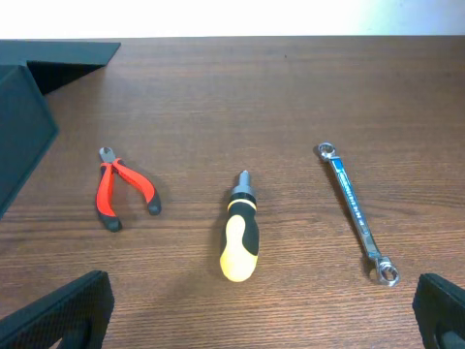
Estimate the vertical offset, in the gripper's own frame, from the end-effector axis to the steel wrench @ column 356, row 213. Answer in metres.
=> In the gripper's own frame, the vertical correction needed to align with the steel wrench @ column 356, row 213 is 0.079 metres down.
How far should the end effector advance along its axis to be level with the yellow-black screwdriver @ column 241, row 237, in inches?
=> Close to 4.7 inches.
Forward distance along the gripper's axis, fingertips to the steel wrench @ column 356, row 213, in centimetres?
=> Estimated 17.2 centimetres.
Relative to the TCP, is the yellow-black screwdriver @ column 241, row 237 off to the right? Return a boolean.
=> false
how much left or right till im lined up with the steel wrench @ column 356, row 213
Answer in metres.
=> 0.084 metres to the right, approximately.
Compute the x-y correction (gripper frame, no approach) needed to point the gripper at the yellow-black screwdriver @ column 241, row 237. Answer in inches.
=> Go 0.6 inches to the left and 2.7 inches down.
